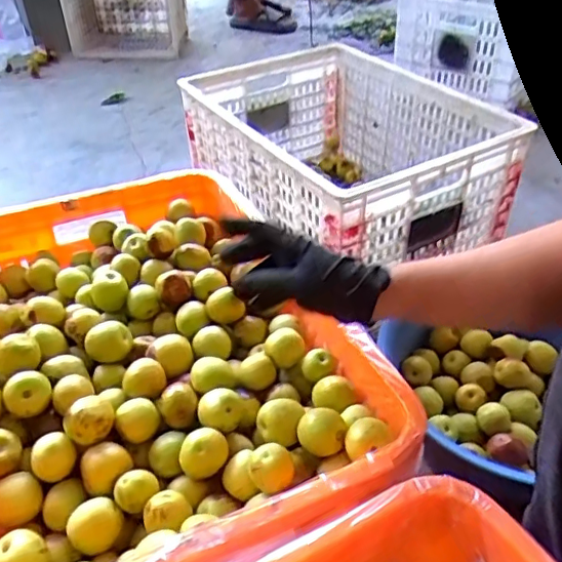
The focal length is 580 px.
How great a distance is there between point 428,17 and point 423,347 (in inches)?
46.00

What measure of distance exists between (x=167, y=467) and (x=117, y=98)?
152.9 cm

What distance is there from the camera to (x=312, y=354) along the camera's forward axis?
0.565m

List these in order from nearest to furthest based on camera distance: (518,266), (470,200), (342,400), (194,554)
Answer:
(194,554) → (518,266) → (342,400) → (470,200)

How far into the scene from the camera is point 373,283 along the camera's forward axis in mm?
471

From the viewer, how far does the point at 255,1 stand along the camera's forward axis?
7.888 ft

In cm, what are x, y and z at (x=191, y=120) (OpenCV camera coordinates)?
(-17.1, -30.6, 110.4)

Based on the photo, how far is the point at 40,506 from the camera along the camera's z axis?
0.492 meters

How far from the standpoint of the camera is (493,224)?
0.983 meters

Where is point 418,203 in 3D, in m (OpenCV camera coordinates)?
(0.201, -0.113, 0.842)

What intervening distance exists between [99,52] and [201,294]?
1.794 metres

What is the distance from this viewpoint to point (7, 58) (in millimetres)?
2058

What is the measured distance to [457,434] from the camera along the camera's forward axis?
27.27 inches

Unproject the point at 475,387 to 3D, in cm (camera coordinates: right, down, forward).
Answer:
(24.5, 13.4, 72.8)

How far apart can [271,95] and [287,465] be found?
3.027 feet

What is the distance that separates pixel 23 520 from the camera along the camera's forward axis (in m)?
0.483

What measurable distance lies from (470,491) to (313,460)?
0.138 metres

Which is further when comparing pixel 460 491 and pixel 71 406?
pixel 71 406

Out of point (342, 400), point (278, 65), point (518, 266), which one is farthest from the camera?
point (278, 65)

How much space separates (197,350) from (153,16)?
6.854 feet

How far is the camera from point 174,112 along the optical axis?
166.8 centimetres

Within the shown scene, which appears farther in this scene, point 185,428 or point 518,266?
point 185,428

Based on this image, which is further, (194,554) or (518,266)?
(518,266)
